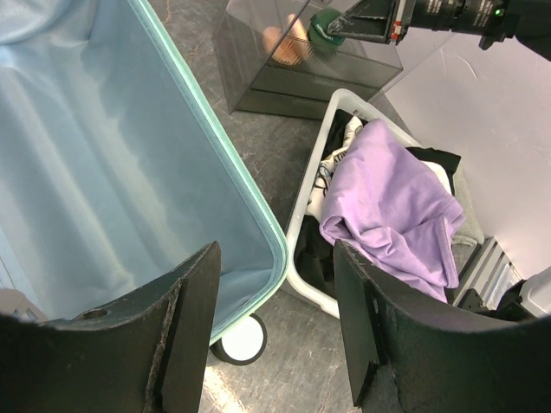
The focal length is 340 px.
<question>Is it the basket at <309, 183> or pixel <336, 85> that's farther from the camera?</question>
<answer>pixel <336, 85></answer>
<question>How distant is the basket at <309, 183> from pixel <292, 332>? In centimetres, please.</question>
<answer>about 19.6 centimetres</answer>
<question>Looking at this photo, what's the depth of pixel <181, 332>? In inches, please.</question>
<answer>about 3.6 inches</answer>
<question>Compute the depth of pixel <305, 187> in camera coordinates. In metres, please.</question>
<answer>about 0.405 metres</answer>
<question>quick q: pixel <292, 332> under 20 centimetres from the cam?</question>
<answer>no</answer>
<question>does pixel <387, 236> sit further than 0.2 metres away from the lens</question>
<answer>yes</answer>
